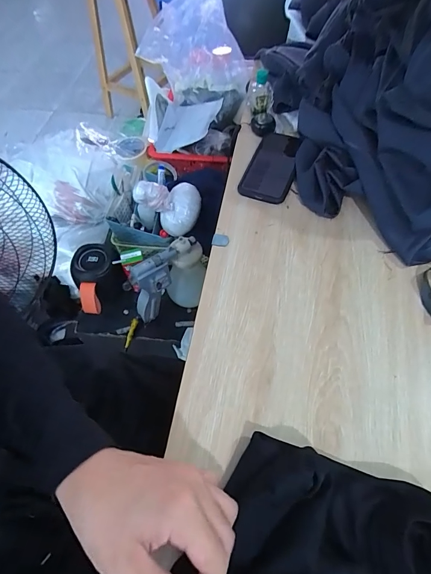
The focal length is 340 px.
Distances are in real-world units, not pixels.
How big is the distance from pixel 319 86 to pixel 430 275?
350mm

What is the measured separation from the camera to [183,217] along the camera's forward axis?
77.7 cm

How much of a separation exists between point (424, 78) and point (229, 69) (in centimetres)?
76.7

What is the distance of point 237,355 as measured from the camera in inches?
16.19

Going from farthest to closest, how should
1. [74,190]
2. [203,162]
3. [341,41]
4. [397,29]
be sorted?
[74,190] > [203,162] > [341,41] > [397,29]

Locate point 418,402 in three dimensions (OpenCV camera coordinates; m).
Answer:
(0.223, 0.127, 0.375)

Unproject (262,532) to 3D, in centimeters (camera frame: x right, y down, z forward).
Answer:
(3.9, 20.6, 28.7)

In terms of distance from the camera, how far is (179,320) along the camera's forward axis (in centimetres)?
83.4

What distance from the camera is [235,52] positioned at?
1.094 meters

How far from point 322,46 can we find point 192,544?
0.700 metres

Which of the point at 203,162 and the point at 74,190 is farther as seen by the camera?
the point at 74,190

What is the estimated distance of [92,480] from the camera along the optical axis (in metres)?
0.256

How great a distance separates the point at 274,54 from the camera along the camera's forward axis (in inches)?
27.71

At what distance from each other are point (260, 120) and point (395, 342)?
1.445 feet

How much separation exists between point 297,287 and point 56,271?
1.150 metres

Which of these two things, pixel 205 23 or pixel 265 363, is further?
pixel 205 23

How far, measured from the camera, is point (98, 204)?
1246 millimetres

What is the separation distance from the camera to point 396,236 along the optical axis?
482mm

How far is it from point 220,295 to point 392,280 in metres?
0.231

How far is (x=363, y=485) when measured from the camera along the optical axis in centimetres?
31.7

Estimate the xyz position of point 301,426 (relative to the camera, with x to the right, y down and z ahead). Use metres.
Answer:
(0.092, 0.150, 0.366)

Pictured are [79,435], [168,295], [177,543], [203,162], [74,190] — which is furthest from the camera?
[74,190]
